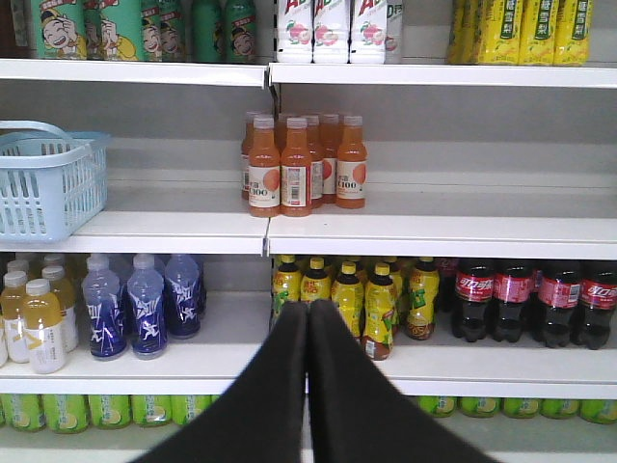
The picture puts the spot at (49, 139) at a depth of 96.4 centimeters.
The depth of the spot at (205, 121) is 113.5 centimeters.
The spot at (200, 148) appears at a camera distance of 115.0 centimeters.
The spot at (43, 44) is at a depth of 77.4 centimeters.
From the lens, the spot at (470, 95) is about 111.6 centimeters away.
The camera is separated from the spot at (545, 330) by 105.3 centimeters.
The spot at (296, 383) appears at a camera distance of 8.0 centimeters.
